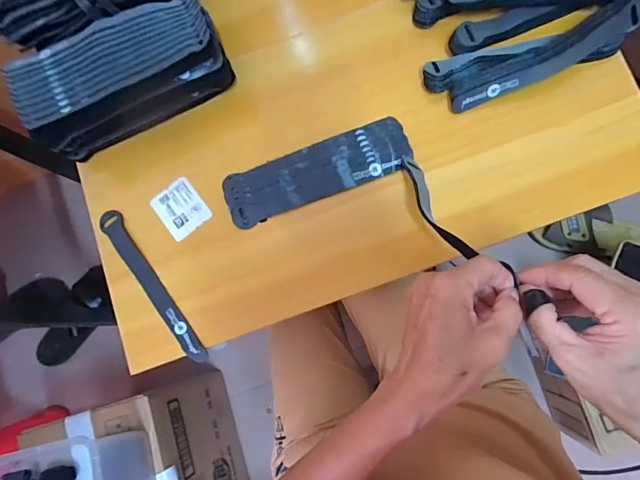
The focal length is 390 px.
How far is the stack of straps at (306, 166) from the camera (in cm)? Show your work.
Edges: (227, 206), (407, 138)
Real size ~ 20.6 cm
Size in the image = sqrt((407 - 227)**2 + (206 - 138)**2) = 192 px
Depth = focal length * real size / size in the image = 390 * 20.6 / 192 = 41.8 cm
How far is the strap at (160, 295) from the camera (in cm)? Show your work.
Edges: (105, 212), (200, 363)
Real size ~ 19.0 cm
Size in the image = sqrt((200 - 105)**2 + (363 - 212)**2) = 178 px
Depth = focal length * real size / size in the image = 390 * 19.0 / 178 = 41.6 cm
